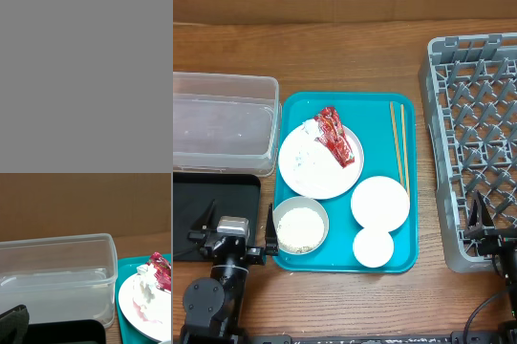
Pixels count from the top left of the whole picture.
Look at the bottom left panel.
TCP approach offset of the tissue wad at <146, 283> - 17.1 centimeters.
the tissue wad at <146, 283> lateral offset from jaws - Right by 8.2 centimeters.
